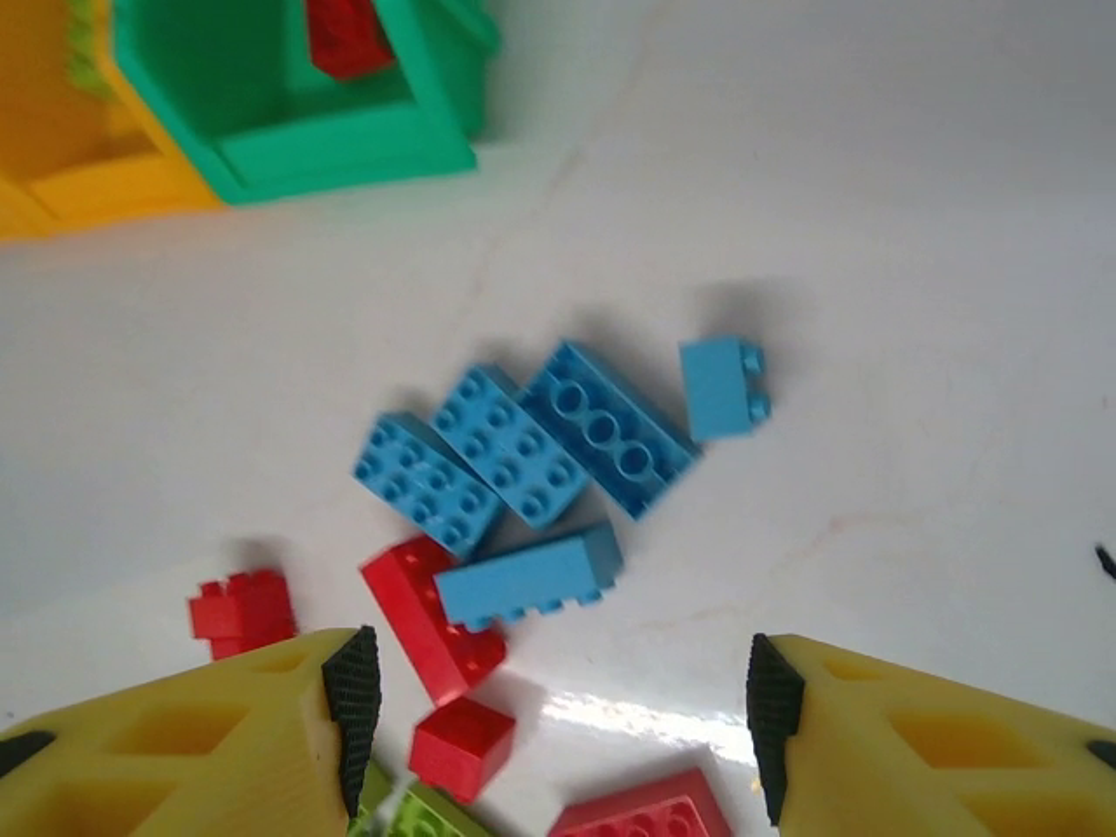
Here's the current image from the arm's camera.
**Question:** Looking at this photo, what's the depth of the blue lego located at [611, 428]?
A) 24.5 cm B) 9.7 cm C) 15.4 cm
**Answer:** A)

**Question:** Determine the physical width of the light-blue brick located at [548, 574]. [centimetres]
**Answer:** 2.4 cm

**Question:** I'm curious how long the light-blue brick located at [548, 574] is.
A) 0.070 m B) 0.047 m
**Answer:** A)

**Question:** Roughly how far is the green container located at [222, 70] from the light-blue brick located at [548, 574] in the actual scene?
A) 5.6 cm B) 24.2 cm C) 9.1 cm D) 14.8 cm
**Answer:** B)

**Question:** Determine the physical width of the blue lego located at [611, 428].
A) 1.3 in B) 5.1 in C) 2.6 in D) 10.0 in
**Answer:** A)

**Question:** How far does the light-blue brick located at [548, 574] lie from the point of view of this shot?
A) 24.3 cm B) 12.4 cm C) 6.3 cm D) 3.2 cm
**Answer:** A)

